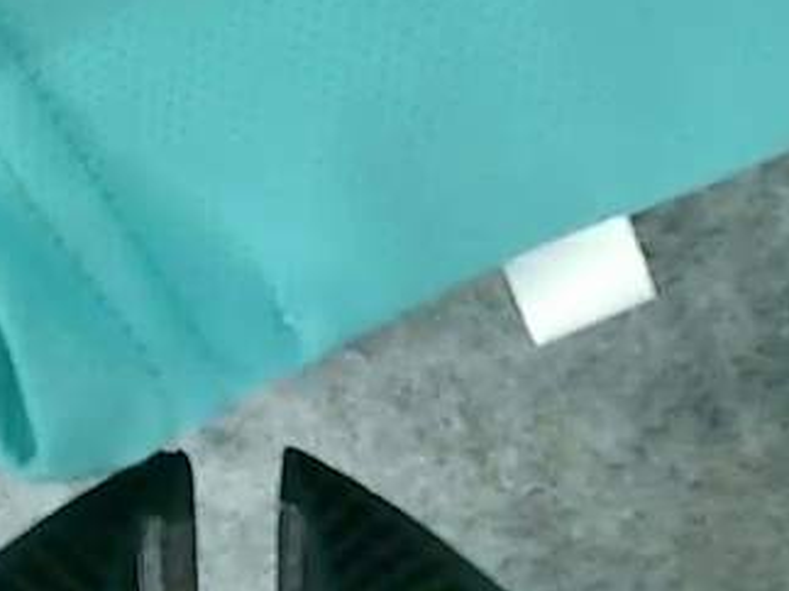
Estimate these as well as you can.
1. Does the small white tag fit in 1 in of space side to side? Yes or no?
yes
